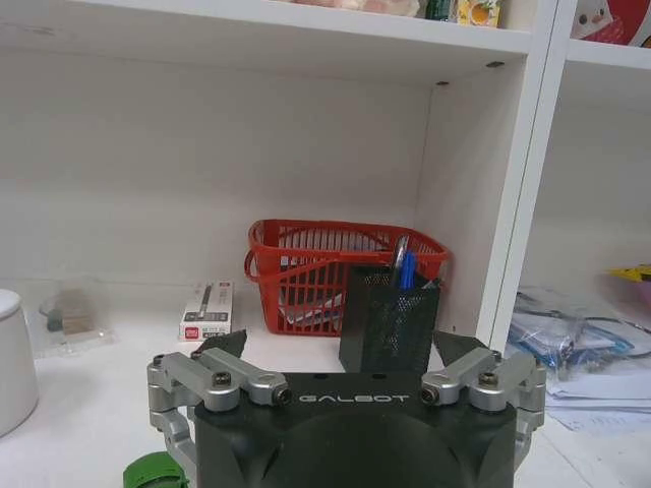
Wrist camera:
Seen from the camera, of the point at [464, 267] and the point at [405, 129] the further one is the point at [405, 129].
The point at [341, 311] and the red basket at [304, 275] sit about 6.7 cm from each other.
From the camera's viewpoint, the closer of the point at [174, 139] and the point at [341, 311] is the point at [341, 311].
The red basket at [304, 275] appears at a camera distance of 46.4 cm.
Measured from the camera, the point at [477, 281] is 43.9 cm away.
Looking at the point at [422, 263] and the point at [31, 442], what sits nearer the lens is the point at [31, 442].
